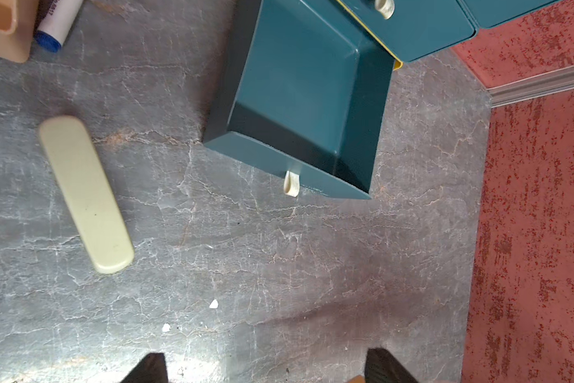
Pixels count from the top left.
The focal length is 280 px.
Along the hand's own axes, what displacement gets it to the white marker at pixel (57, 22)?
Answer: Left by 150 millimeters; up by 109 millimeters; forward by 170 millimeters.
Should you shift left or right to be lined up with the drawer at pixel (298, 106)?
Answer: Right.
